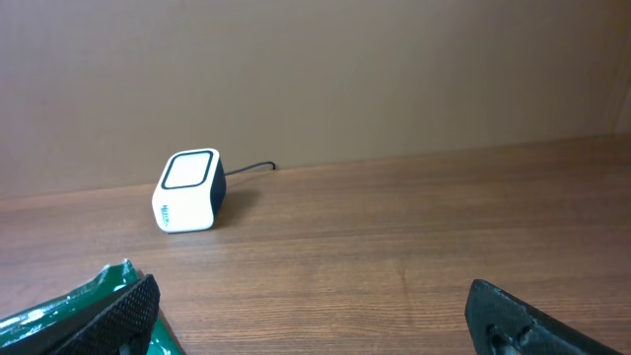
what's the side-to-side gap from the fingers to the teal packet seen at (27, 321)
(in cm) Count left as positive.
30
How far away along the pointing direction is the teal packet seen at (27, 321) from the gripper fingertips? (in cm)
17
